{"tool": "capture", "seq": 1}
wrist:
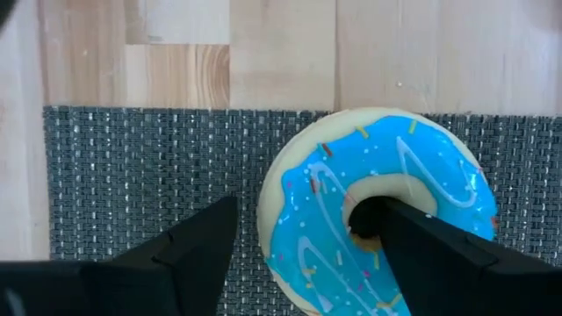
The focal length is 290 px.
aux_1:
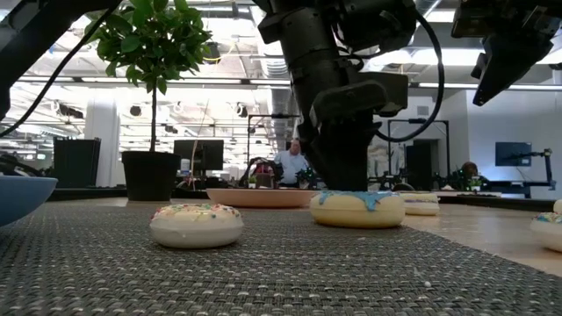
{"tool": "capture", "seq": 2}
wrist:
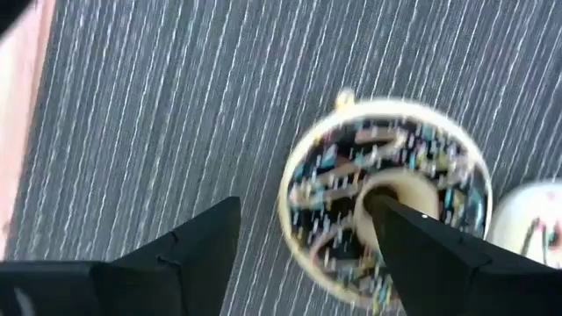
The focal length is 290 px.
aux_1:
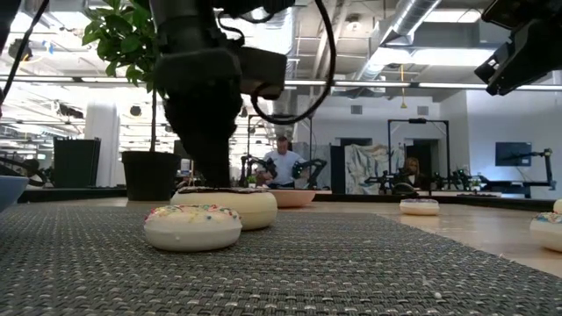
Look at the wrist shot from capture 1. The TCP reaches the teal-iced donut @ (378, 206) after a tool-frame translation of 2.4 centimeters right, 0.5 centimeters up and 0.6 centimeters back.
